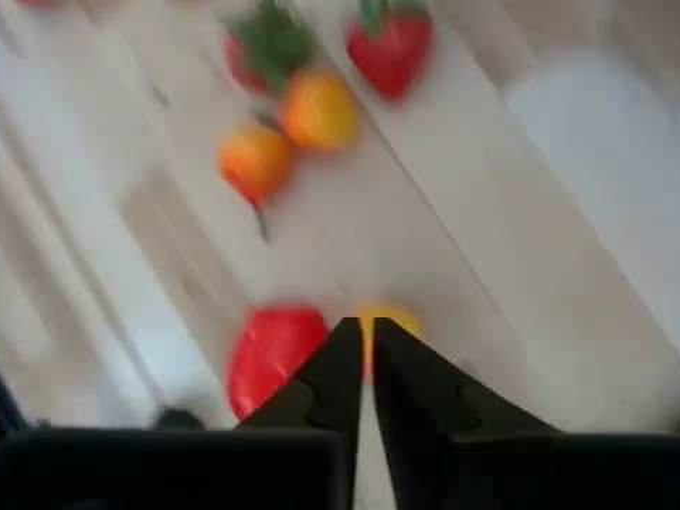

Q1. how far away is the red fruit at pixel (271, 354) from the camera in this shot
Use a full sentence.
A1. The red fruit at pixel (271, 354) sits 195 mm from the camera.

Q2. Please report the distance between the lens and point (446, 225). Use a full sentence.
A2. Relative to the camera, point (446, 225) sits at a depth of 187 mm.

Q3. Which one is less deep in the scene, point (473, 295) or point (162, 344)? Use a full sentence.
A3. Checking point (473, 295) against point (162, 344), the one with less depth is point (473, 295).

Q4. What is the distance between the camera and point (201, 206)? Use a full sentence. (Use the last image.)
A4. From where the picture was taken, point (201, 206) is about 220 mm away.

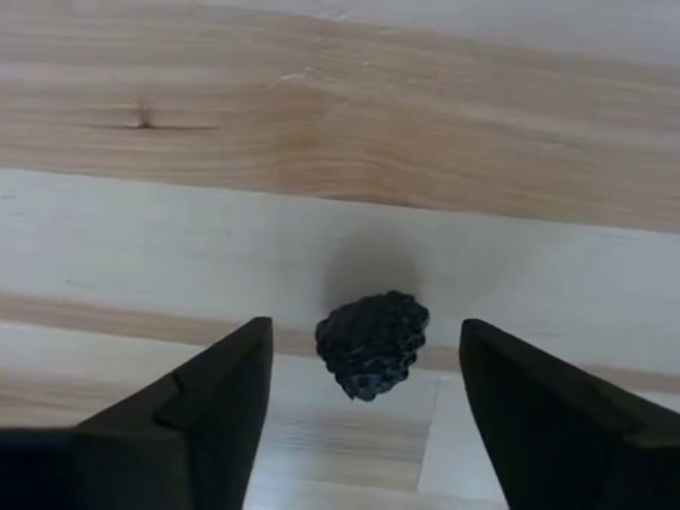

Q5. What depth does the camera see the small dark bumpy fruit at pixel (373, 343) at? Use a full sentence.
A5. The distance between the camera and the small dark bumpy fruit at pixel (373, 343) comes out to 103 mm.

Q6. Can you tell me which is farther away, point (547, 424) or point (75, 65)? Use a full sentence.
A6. Comparing point (75, 65) and point (547, 424), the more distant object is point (75, 65).

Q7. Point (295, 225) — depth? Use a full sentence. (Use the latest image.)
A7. From the look of it, point (295, 225) is 113 mm from the camera.

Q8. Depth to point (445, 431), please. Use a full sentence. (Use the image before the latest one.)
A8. Relative to the camera, point (445, 431) sits at a depth of 59 mm.

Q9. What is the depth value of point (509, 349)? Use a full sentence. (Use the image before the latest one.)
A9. In camera coordinates, point (509, 349) has a depth of 185 mm.

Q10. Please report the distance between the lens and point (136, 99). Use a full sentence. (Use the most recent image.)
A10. The camera is separated from point (136, 99) by 103 mm.

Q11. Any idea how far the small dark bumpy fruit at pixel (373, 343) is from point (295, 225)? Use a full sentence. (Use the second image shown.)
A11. Between the small dark bumpy fruit at pixel (373, 343) and point (295, 225), the distance is 34 mm.

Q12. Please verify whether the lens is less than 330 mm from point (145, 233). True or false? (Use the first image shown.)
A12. true

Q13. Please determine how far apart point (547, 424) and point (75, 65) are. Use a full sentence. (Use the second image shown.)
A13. The distance separating point (547, 424) and point (75, 65) is roughly 118 mm.

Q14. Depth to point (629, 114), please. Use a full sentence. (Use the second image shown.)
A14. The distance between the lens and point (629, 114) is 103 mm.

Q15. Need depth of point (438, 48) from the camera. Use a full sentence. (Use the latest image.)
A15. The scene depth at point (438, 48) is 99 mm.

